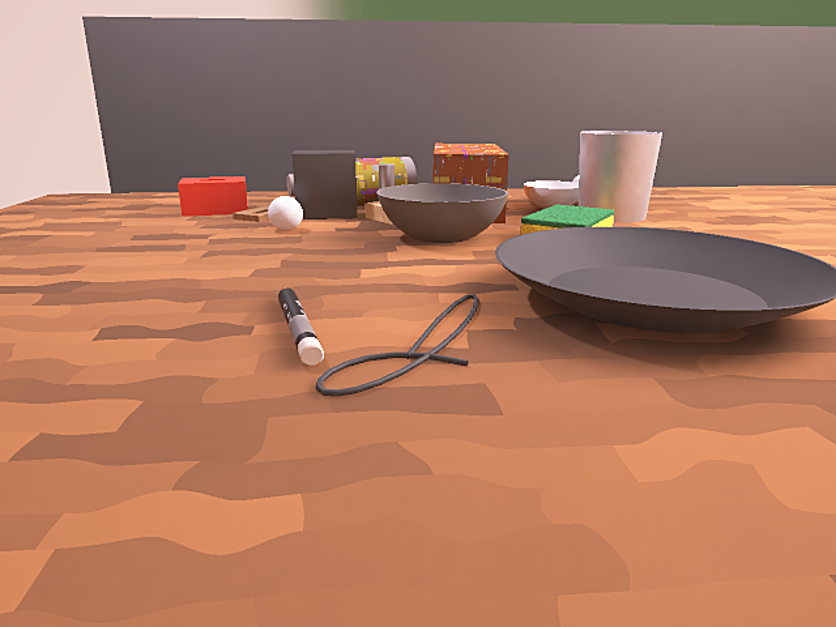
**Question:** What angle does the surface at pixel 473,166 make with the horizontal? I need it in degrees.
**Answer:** 90°.

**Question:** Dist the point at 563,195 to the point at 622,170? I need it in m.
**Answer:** 0.103 m.

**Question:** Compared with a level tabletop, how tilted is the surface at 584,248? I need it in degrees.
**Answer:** 33°.

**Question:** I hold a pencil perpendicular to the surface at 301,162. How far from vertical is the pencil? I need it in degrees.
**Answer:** 90°.

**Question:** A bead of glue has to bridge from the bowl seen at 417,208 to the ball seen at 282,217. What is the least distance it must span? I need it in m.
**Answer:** 0.097 m.

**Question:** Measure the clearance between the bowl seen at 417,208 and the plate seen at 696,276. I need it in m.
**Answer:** 0.082 m.

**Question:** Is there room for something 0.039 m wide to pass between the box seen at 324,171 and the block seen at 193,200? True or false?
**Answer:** True.

